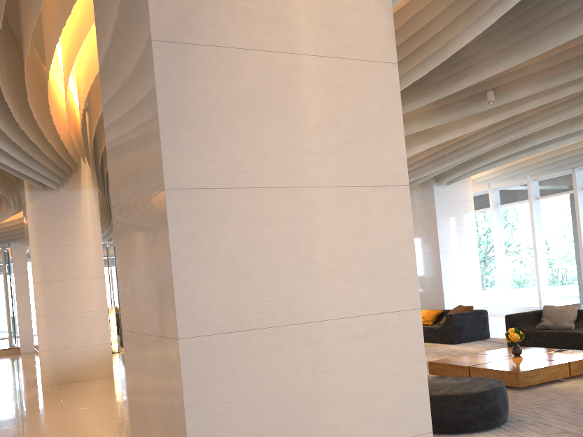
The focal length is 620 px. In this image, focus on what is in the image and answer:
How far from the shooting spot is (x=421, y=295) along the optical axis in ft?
52.1

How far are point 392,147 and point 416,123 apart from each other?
6166 mm

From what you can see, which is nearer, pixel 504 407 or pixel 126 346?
pixel 126 346

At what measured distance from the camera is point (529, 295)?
631 inches

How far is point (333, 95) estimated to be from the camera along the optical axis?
3027 millimetres

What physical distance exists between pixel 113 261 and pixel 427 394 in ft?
89.1

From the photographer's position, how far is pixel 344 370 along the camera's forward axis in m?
2.86

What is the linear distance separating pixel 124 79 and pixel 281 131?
902mm

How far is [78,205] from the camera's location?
461 inches

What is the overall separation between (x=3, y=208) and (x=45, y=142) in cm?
503

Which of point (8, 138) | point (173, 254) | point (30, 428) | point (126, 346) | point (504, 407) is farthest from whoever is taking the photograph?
point (8, 138)

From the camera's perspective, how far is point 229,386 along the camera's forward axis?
103 inches

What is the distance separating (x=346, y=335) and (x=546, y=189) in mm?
14115

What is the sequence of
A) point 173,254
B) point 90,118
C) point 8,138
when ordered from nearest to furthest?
1. point 173,254
2. point 8,138
3. point 90,118

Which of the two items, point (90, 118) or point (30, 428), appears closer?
point (30, 428)

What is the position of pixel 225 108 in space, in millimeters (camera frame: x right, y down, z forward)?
(-287, -481, 2778)

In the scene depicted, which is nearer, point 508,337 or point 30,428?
point 30,428

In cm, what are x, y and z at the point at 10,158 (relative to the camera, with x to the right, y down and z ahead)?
(-411, -87, 933)

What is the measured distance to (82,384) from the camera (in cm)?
1082

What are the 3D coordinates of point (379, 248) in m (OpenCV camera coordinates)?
(0.43, 0.15, 3.03)

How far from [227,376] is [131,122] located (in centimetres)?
134

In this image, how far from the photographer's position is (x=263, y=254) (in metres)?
2.76

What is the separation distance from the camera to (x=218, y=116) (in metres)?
2.76
